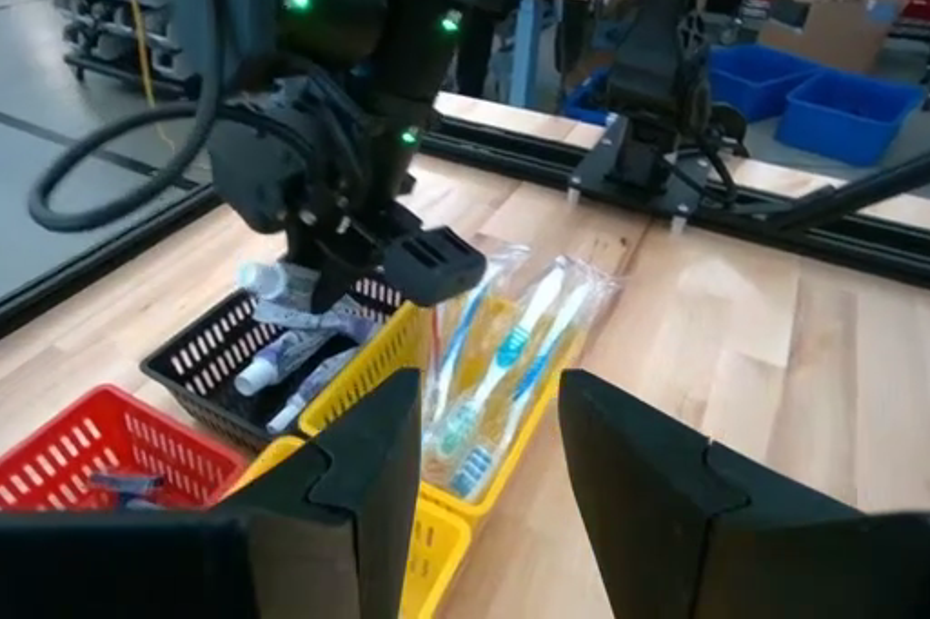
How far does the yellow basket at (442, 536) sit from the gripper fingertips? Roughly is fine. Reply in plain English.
About 0.19 m from the yellow basket at (442, 536).
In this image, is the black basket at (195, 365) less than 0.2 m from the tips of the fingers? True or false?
False.
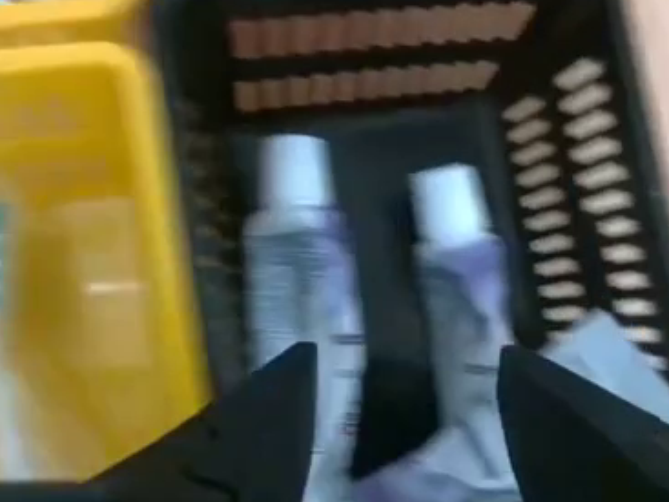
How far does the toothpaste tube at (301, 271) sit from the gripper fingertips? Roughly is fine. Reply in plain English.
About 0.05 m from the toothpaste tube at (301, 271).
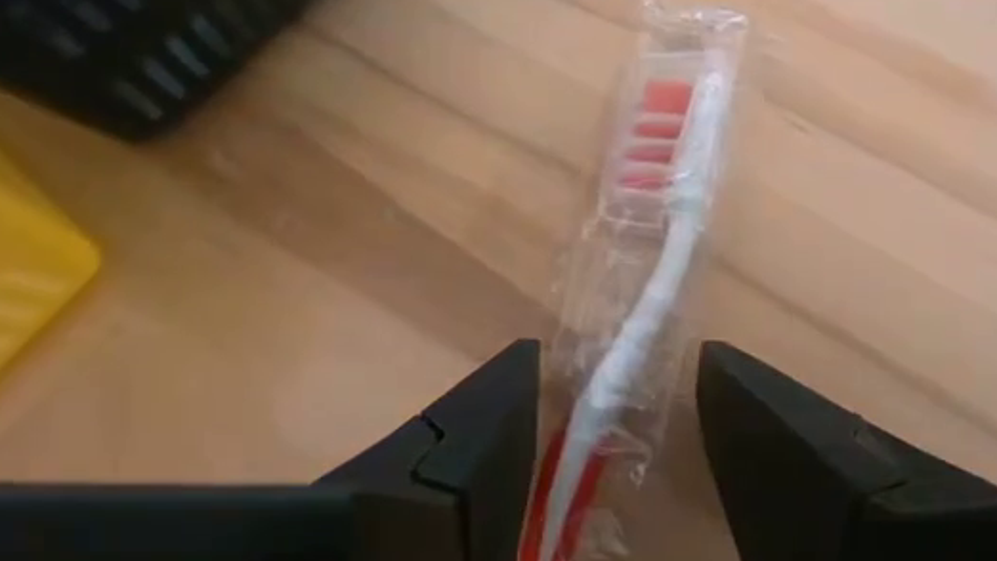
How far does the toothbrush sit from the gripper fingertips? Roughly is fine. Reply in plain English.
About 0.04 m from the toothbrush.
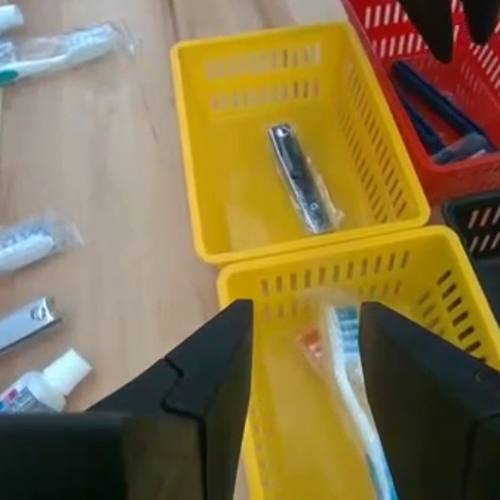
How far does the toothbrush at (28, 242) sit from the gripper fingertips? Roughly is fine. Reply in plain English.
About 0.23 m from the toothbrush at (28, 242).
